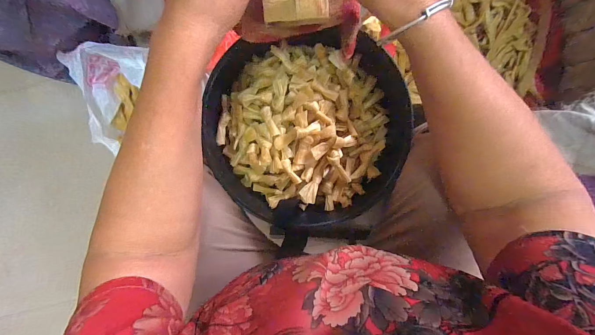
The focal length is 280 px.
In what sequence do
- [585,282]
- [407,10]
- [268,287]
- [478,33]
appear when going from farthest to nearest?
[478,33] > [268,287] > [407,10] > [585,282]

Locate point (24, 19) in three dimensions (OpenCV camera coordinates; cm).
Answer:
(-46.5, -25.2, 48.0)

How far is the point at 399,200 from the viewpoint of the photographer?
406 millimetres

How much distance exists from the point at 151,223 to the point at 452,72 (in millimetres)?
283

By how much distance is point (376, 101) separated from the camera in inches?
18.74

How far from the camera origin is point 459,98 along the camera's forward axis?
23.9cm

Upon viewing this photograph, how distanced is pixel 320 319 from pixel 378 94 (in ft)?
1.20

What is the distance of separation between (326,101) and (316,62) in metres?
0.07

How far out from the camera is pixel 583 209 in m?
0.22

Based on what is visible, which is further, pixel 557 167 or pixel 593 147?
pixel 593 147

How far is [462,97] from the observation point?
0.24 metres

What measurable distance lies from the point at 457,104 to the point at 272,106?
263 mm

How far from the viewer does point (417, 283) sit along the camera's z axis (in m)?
0.24

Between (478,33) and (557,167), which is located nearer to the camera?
(557,167)

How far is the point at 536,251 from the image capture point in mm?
210

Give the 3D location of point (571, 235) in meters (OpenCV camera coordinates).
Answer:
(0.201, 0.050, 0.207)

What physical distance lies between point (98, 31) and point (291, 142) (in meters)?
0.51

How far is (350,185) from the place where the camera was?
1.548 feet

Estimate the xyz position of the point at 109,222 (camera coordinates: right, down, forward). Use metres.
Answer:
(-0.160, 0.047, 0.240)

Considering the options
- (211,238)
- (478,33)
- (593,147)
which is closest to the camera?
(211,238)

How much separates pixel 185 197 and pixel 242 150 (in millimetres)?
198

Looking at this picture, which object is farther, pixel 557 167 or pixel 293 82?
pixel 293 82

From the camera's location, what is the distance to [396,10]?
22.4 centimetres
